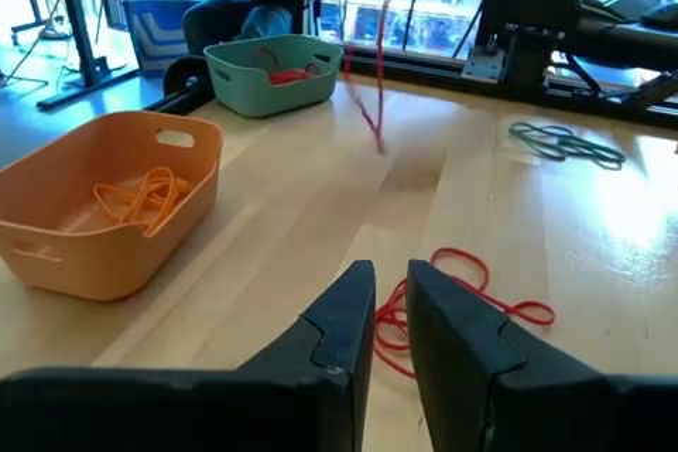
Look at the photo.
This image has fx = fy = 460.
A vertical line starts at the photo's centre and slides sideways. To cross the orange plastic tub located at (79, 254) before reaching a side edge, which way should it slide, left or right?
Answer: left
If the orange plastic tub located at (79, 254) were slid sideways to the nearer side edge of the photo, which edge would it reach, left or right?
Answer: left
